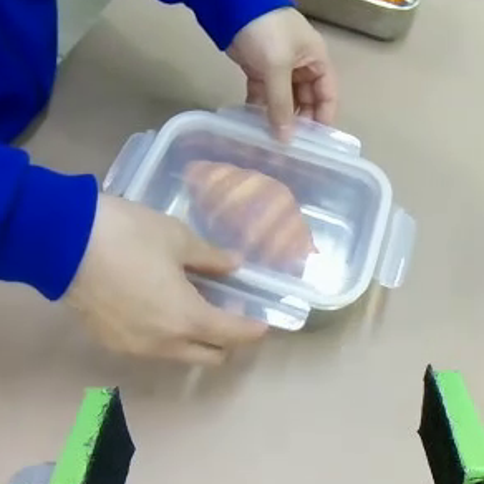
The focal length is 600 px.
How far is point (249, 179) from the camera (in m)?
0.481
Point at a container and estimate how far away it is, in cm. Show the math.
Position in the image: (315, 179)
Edges: (183, 115), (357, 299)
Apparent size = √((357 − 183)² + (299 − 115)²) = 253 px
True size ≈ 20.3 cm
Distance from the camera = focal length × true size ÷ apparent size = 600 × 20.3 ÷ 253 = 48.1 cm
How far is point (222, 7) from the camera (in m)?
0.451
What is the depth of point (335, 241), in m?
0.496
